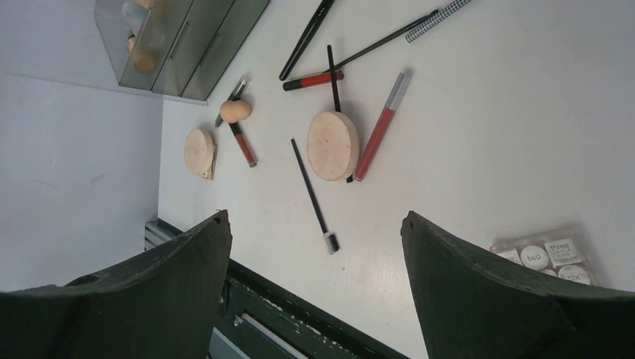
depth at pixel (138, 172): 823 millimetres
viewer distance to pixel (150, 241): 842 millimetres
range to pixel (558, 115): 264 millimetres
depth to pixel (513, 281): 72 millimetres
